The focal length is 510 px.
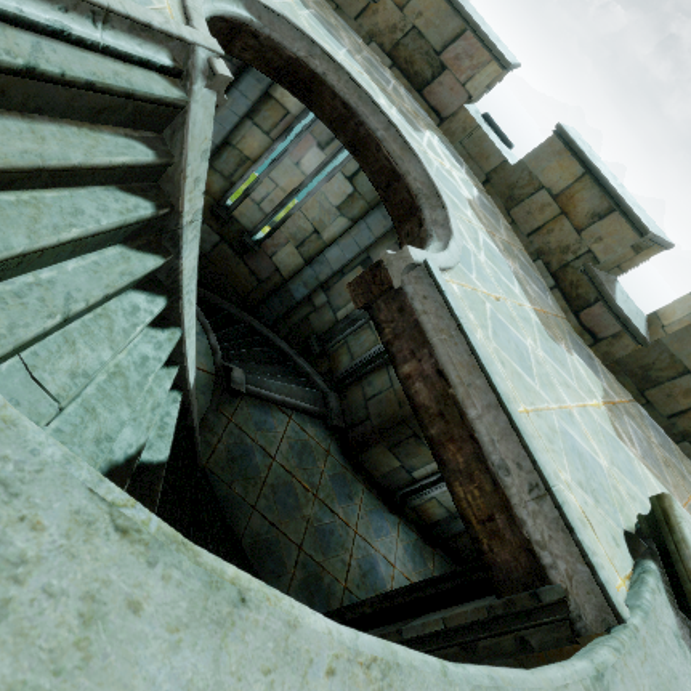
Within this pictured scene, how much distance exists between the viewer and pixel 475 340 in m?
4.00

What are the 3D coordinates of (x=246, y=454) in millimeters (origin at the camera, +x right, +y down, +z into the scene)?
(-1530, 1596, 7893)

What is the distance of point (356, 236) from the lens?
31.9 feet

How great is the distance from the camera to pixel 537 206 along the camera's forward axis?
8.00 meters

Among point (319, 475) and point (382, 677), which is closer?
point (382, 677)

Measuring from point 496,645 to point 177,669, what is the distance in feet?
9.00

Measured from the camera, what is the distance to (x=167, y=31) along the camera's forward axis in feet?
9.66

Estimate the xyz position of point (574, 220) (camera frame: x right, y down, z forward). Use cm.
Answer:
(331, -187, 763)

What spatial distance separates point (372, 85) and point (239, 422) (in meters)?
5.36

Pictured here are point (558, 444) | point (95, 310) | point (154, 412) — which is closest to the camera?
point (95, 310)

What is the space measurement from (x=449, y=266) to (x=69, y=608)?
13.3 feet

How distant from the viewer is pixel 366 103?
618cm

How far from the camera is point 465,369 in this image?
12.9 feet

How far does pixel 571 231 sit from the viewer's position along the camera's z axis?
7628mm

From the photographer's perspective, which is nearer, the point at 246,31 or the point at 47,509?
the point at 47,509

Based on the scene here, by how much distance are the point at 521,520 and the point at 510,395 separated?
989mm

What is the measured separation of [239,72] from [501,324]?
6.58 m

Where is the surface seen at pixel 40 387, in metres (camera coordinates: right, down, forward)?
(-1.69, 0.22, 2.75)

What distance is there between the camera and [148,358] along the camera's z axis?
3708 mm

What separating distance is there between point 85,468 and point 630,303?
7.56 metres

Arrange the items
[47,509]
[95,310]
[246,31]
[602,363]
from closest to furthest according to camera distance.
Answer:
[47,509]
[95,310]
[246,31]
[602,363]

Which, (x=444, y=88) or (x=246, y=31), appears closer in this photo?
(x=246, y=31)

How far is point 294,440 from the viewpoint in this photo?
8833 mm
